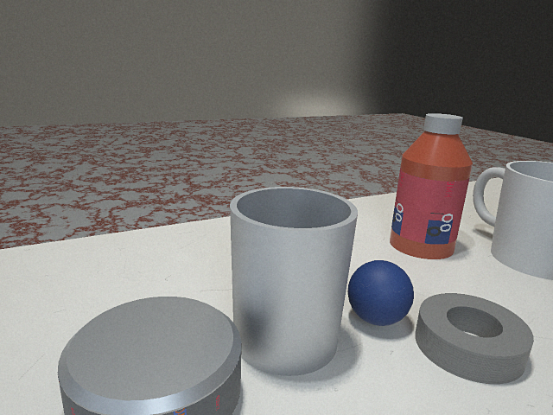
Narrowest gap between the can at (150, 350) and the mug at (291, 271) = 0.3 inches
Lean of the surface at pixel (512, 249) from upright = 4 deg
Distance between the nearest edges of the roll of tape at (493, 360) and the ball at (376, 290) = 0.2 inches
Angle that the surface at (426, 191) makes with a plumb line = 0 deg
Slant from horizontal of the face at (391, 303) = 76 deg
